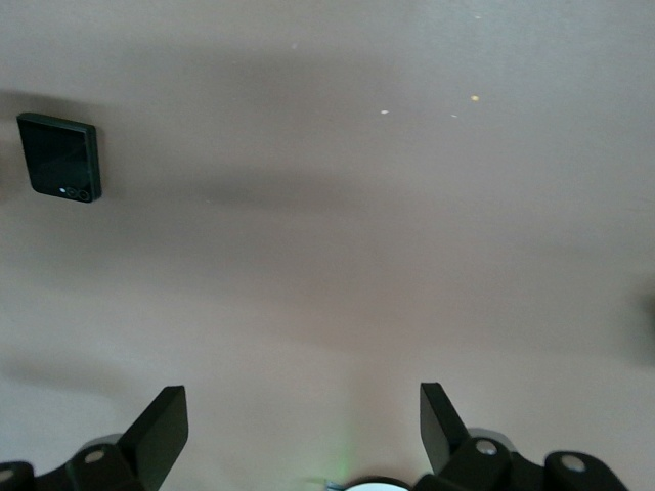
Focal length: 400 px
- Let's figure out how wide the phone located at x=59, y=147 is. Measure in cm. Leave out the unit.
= 7.6
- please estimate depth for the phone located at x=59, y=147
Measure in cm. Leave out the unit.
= 40.0
